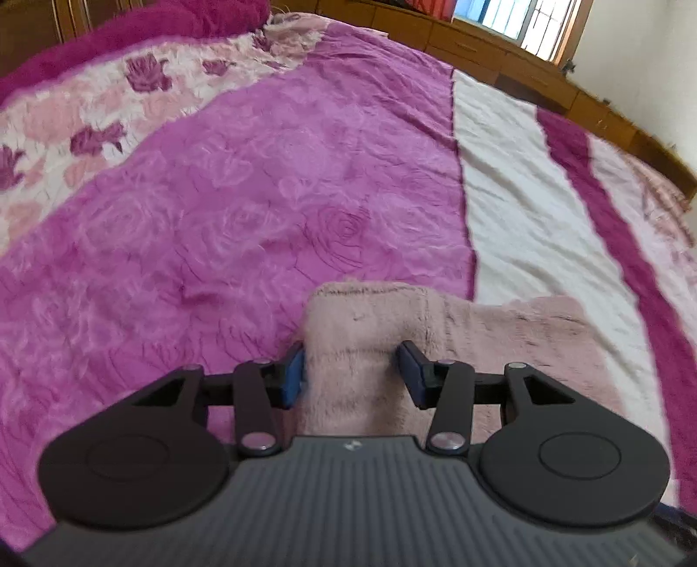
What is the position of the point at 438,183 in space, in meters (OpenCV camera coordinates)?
(0.116, -0.115, 0.422)

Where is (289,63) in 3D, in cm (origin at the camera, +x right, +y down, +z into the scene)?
(-17.7, -56.8, 75.8)

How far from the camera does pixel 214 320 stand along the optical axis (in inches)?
7.75

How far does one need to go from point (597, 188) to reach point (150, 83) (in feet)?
3.408

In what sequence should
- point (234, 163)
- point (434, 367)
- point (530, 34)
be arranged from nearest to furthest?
point (434, 367)
point (234, 163)
point (530, 34)

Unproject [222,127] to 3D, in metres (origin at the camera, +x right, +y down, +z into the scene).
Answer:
(-0.181, -0.194, 0.392)

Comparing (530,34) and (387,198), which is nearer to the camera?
(387,198)

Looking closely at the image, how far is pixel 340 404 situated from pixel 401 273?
0.533 ft

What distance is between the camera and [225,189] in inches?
11.76

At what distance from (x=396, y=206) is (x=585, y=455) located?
1.033 ft

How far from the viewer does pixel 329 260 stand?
0.266 meters

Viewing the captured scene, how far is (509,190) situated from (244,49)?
851 mm

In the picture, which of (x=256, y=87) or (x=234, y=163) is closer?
(x=234, y=163)

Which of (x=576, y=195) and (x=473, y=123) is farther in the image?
(x=473, y=123)

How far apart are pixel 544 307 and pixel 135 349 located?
30.4 cm

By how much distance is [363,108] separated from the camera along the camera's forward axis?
0.572m

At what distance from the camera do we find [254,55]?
0.769 meters

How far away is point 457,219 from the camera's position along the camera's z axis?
0.368 meters

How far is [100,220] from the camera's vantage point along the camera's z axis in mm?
230

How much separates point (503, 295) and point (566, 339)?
88 millimetres

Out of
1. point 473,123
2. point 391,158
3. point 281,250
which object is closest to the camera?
point 281,250

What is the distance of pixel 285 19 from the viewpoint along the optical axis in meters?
0.911

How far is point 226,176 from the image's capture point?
1.035 feet
